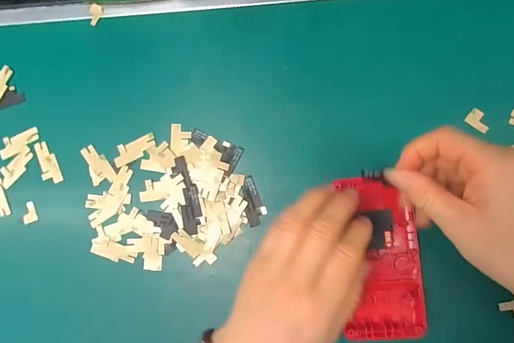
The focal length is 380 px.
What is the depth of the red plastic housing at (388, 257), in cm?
29.2
